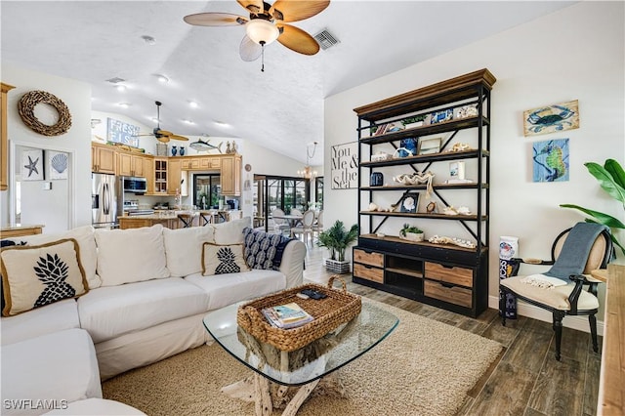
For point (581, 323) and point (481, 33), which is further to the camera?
point (481, 33)

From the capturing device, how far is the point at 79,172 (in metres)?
4.77

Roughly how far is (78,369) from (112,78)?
537 centimetres

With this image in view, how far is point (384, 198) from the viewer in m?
4.12

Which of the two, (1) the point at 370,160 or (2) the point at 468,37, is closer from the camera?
(2) the point at 468,37

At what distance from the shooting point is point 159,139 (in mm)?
6188

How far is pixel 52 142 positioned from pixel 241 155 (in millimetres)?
4168

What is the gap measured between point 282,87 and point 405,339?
4155mm

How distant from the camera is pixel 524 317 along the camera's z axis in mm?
2859

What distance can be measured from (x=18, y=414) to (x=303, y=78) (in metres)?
4.46

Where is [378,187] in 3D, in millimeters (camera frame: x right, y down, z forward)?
(895, -285, 3783)

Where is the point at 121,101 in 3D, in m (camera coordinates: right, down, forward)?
(-4.22, -2.37, 6.16)

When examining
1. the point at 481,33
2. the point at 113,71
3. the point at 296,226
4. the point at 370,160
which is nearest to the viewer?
the point at 481,33

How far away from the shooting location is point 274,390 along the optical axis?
1.63m

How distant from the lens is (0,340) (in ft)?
5.05

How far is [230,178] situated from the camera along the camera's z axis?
7.79 m

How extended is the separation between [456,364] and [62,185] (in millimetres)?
6082

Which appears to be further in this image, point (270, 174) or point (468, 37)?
point (270, 174)

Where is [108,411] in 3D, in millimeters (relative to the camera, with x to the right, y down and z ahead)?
(-721, 721, 986)

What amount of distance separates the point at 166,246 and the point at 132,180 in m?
5.42

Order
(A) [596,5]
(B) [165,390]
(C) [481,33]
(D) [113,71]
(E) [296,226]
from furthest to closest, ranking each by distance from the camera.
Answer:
(E) [296,226] → (D) [113,71] → (C) [481,33] → (A) [596,5] → (B) [165,390]

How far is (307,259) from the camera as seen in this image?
566cm

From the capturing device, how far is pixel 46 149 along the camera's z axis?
442cm
